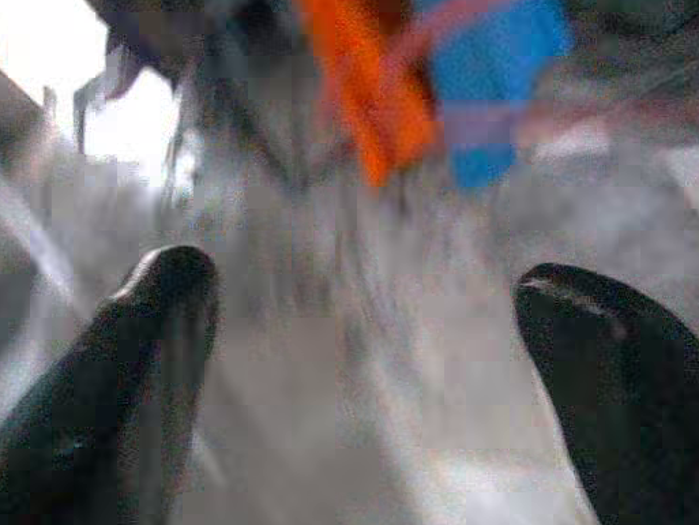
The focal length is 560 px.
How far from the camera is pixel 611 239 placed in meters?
0.89

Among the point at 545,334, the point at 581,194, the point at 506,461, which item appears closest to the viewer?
the point at 545,334

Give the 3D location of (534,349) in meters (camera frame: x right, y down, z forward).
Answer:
(0.034, 0.016, 0.101)

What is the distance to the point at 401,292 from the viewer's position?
41.57 inches

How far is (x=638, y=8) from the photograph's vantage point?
1008 mm

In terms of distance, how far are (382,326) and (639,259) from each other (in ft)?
1.45

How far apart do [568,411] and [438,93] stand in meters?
0.82

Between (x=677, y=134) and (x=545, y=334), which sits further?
(x=677, y=134)

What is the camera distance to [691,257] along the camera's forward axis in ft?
2.71

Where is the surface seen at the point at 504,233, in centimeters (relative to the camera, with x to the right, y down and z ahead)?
(28.1, -5.2, 100.6)

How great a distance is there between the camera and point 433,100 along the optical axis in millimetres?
853

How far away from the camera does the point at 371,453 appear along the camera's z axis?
882 millimetres

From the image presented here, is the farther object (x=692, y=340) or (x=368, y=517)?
(x=368, y=517)

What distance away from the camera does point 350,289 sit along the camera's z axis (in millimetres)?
1134

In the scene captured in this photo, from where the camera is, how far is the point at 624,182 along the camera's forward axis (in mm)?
941

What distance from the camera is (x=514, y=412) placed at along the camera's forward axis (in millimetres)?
813

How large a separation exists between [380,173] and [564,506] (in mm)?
517

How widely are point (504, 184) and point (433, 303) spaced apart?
0.28 meters

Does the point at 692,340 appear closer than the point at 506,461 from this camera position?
Yes

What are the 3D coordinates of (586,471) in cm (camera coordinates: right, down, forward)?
(3.5, 3.1, 8.3)

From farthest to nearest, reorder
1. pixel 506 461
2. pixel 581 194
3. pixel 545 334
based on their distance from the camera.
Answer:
1. pixel 581 194
2. pixel 506 461
3. pixel 545 334

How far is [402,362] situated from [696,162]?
22.85 inches

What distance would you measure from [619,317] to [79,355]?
2.75 inches
